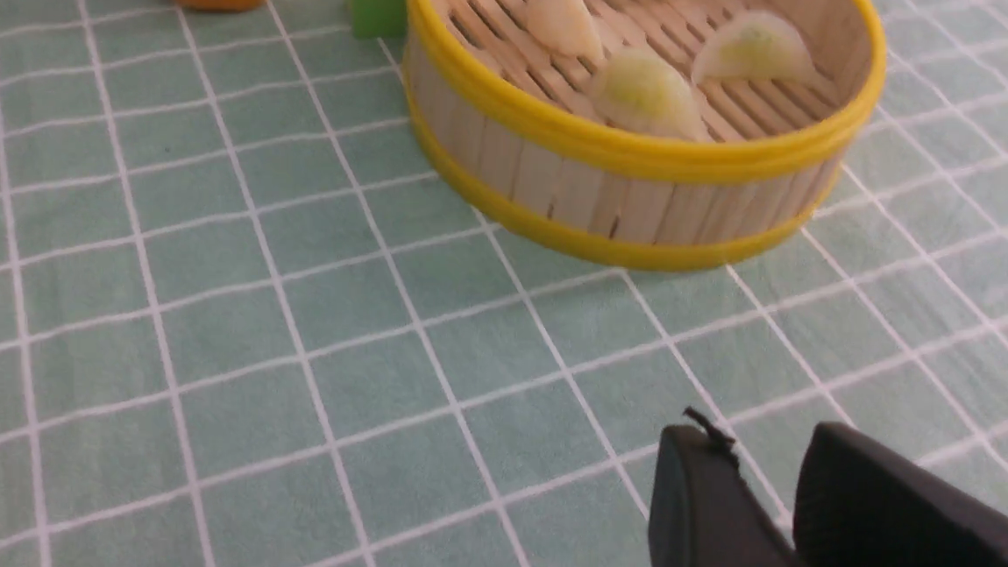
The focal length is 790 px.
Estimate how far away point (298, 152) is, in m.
0.379
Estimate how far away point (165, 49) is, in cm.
41.8
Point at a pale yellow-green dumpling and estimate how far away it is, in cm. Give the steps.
Location: (756, 50)
Opposite edges: (759, 79), (762, 11)
Span in pixels = √((762 − 759)² + (79 − 11)²) = 68 px
Real span ≈ 3.2 cm
Depth = focal length × real span / span in pixels = 790 × 3.2 / 68 = 37.2 cm
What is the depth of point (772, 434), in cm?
30.5
